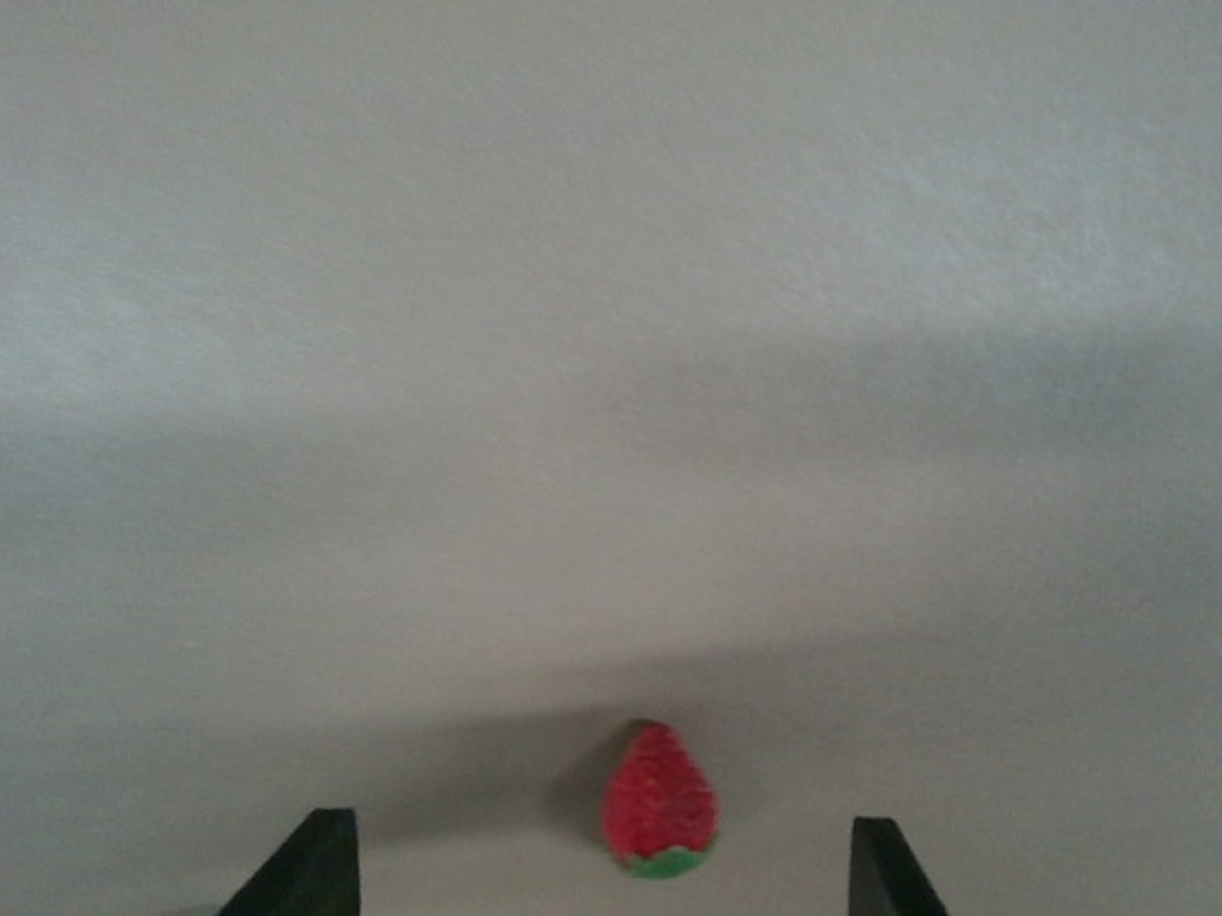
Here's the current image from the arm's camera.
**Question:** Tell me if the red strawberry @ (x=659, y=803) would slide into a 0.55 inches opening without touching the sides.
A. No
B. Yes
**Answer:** A. No

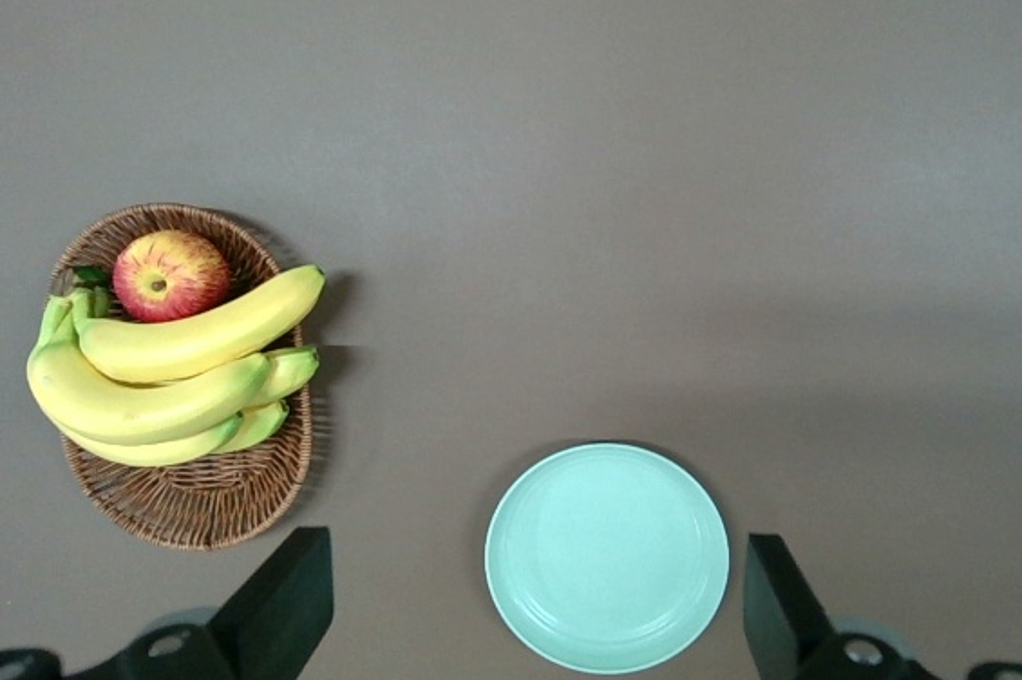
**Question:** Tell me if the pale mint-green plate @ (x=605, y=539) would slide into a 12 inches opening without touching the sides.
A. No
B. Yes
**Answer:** B. Yes

